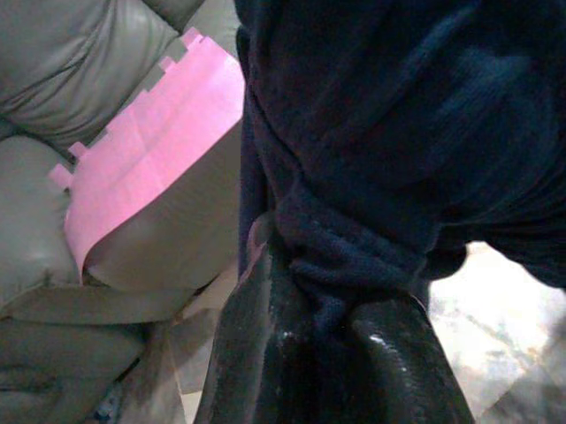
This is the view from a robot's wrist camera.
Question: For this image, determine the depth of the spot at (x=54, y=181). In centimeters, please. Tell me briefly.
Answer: The depth of the spot at (x=54, y=181) is 91.0 centimeters.

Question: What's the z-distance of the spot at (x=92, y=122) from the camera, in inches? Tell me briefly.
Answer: The z-distance from the camera to the spot at (x=92, y=122) is 39.0 inches.

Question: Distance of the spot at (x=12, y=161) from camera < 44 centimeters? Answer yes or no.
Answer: no

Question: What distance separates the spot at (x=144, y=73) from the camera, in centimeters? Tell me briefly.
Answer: The spot at (x=144, y=73) appears at a camera distance of 100.7 centimeters.

